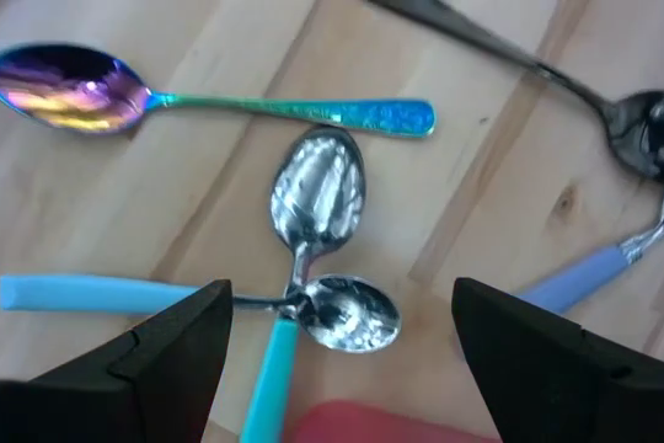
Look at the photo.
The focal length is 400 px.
Horizontal move in the image needed to bring the blue handle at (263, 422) to the black spoon at (649, 121): right.
If the iridescent spoon at (64, 84) were picked up and set down at the blue handle, it would have traveled across the image to the right.
In this shot, the vertical image direction of the black spoon at (649, 121) with respect to the blue handle is up.
The blue handle is the target; the vertical direction the iridescent spoon at (64, 84) needs to travel in the image is down.
